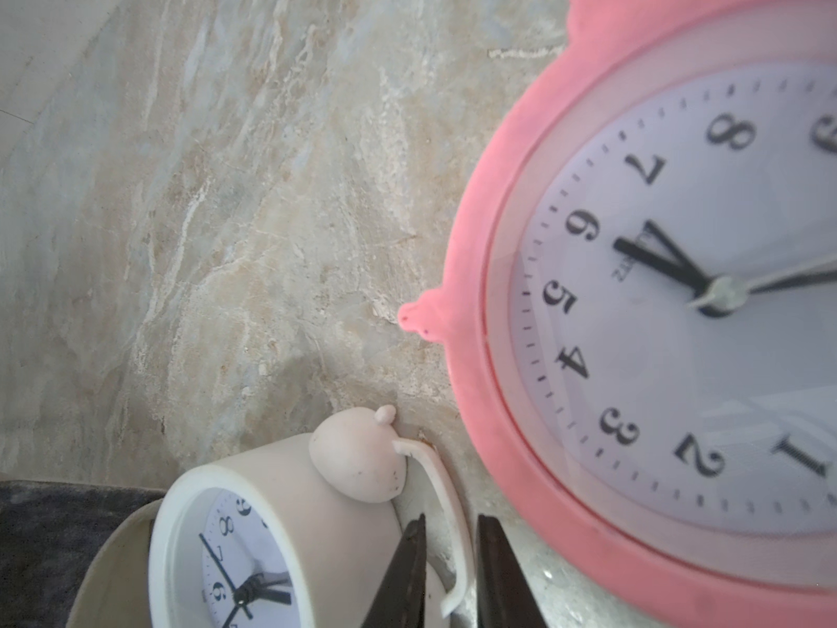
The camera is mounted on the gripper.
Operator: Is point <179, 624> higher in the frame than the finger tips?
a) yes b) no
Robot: b) no
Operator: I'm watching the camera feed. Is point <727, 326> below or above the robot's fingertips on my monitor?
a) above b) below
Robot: a) above
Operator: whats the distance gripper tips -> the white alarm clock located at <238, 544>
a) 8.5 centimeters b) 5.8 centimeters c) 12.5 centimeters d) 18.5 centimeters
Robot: a) 8.5 centimeters
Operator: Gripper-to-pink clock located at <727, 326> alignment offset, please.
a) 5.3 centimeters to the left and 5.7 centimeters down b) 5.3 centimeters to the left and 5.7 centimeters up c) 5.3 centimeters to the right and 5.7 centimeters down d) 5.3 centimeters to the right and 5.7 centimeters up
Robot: d) 5.3 centimeters to the right and 5.7 centimeters up
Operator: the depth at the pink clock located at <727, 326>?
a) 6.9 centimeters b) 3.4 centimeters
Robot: a) 6.9 centimeters
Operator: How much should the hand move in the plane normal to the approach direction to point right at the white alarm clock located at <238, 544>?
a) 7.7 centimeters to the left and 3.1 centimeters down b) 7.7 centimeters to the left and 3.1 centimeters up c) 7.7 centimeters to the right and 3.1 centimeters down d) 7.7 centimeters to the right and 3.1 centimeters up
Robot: a) 7.7 centimeters to the left and 3.1 centimeters down
